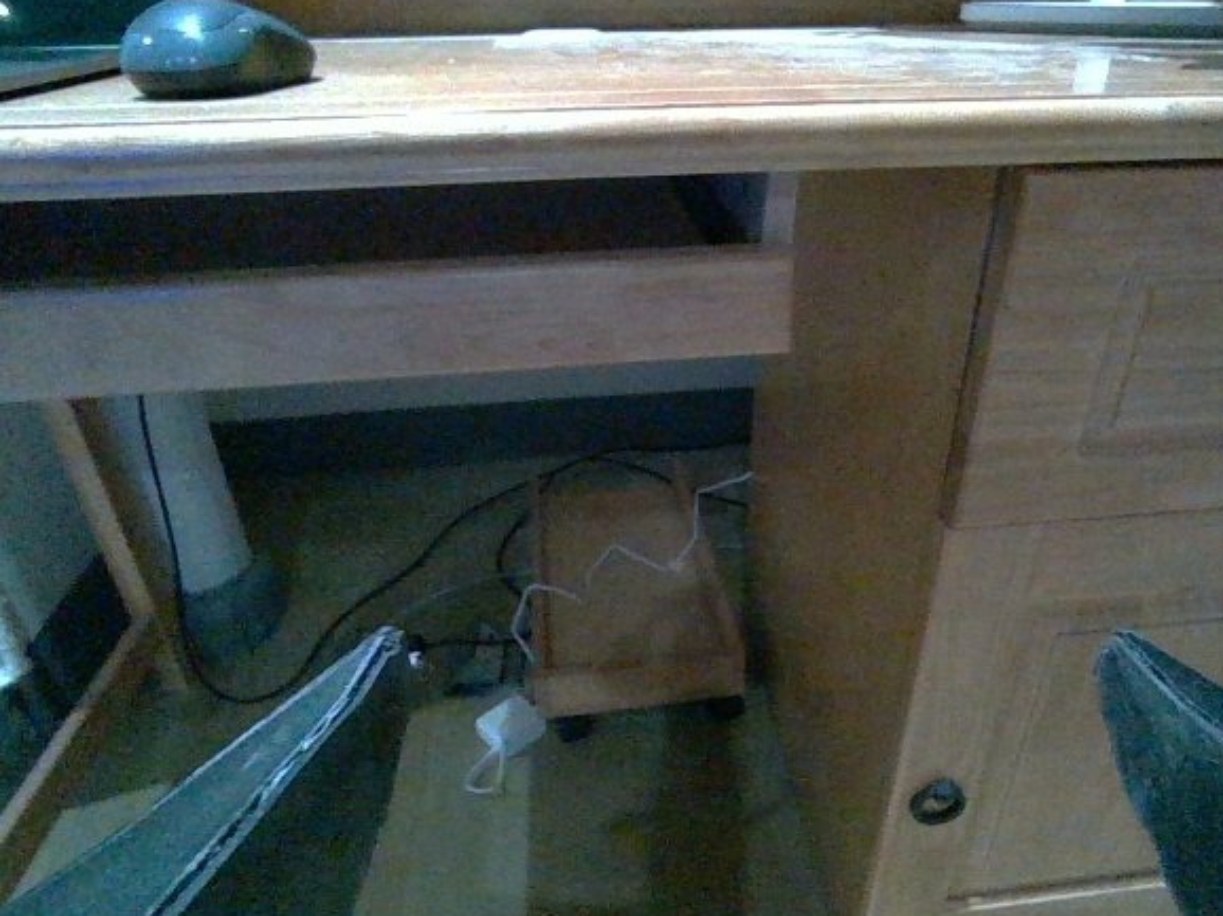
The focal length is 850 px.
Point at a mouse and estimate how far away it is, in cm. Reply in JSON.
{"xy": [218, 47], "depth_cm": 37.7}
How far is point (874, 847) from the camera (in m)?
0.645
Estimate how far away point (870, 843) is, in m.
0.660
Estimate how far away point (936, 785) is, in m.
0.596
